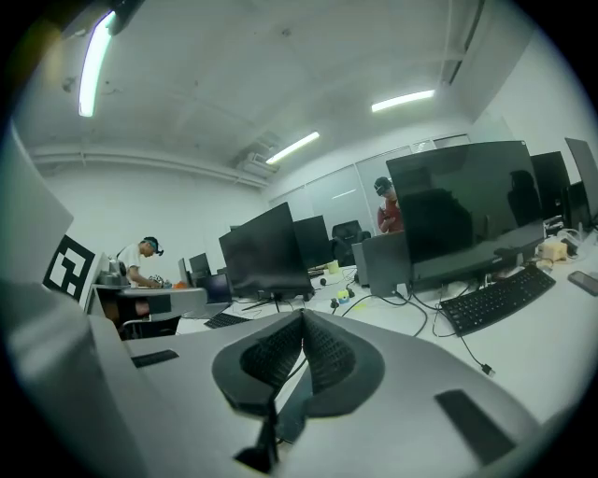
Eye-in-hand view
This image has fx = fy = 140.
- Tell me the distance from the camera to the spot at [392, 150].
- Approximately 2.47m.
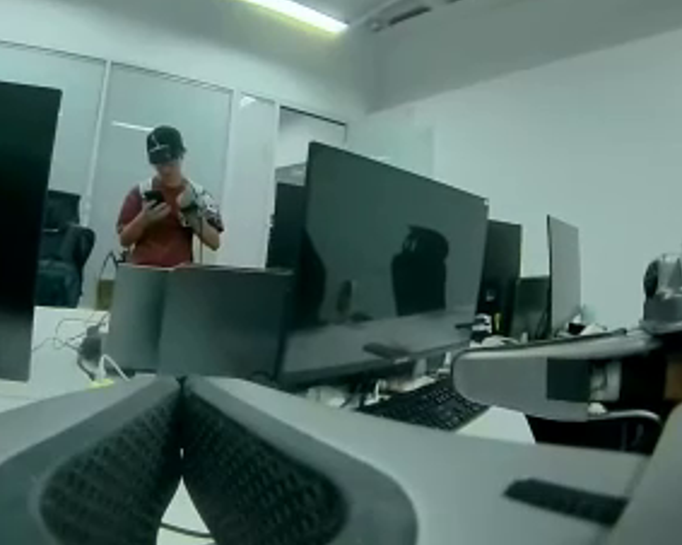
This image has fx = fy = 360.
- Tell me the distance from the camera to the spot at [256, 471].
- Approximately 0.08m.
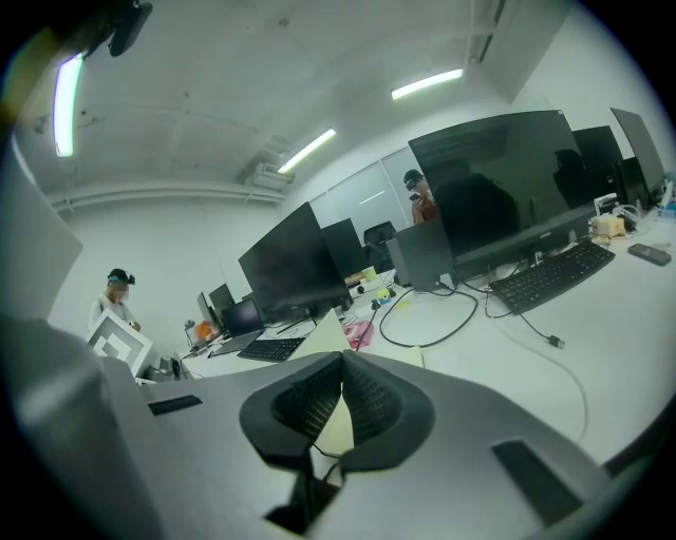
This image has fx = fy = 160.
- Tell me the distance from the camera to the spot at [319, 266].
- Approximately 0.59m.
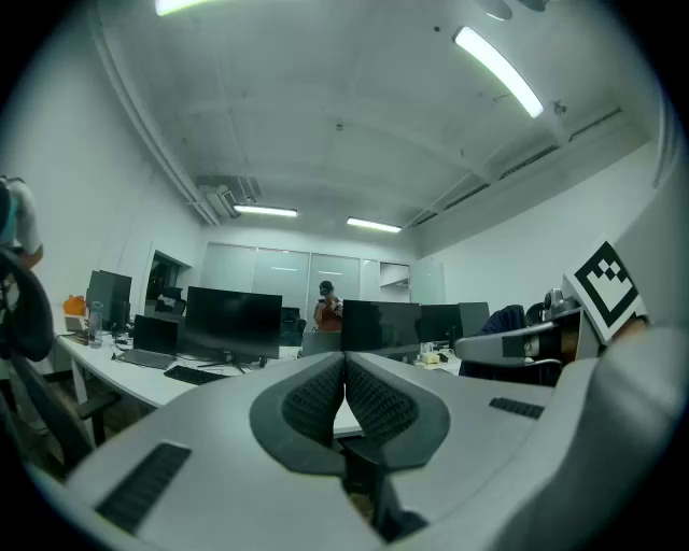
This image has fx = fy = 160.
- Tell me the distance from the camera to the spot at [466, 225].
- Approximately 3.21m.
